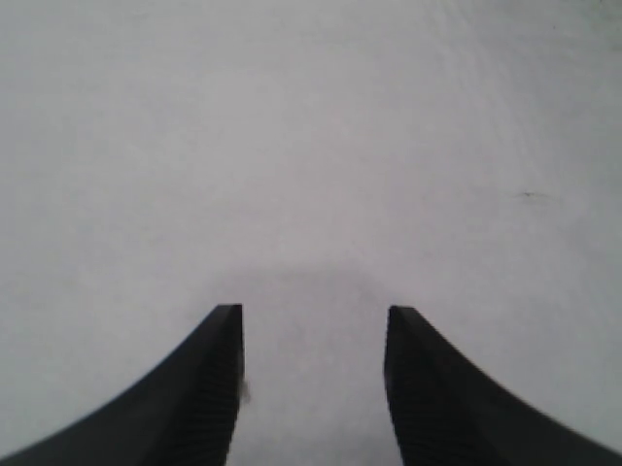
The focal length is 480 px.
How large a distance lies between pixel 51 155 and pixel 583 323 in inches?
10.44

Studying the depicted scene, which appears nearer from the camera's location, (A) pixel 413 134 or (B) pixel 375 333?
(B) pixel 375 333

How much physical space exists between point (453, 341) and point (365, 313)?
0.037 metres

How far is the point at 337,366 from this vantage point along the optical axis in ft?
0.616

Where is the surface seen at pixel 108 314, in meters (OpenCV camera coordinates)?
(-0.082, 0.041, 0.196)

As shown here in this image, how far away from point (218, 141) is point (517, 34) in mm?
242

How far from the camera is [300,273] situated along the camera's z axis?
214 mm

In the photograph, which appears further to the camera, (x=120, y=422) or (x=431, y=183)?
(x=431, y=183)

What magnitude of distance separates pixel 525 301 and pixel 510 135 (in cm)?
11.4

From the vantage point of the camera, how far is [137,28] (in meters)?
0.333

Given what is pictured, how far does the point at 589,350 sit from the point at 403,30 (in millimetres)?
250

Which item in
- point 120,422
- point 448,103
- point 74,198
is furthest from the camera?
point 448,103

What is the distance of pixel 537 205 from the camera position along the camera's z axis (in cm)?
25.0

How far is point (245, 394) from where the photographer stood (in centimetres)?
17.9

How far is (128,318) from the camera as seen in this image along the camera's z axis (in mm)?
195

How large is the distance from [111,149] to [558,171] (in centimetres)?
24.3

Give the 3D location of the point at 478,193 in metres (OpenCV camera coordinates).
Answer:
(0.088, -0.010, 0.253)

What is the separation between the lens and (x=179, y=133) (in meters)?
0.268

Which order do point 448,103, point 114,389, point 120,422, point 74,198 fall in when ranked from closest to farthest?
point 120,422 → point 114,389 → point 74,198 → point 448,103

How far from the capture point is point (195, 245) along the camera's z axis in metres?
0.221

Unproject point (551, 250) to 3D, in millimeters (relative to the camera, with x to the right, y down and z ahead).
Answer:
(115, 19, 231)

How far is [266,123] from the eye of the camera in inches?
10.99
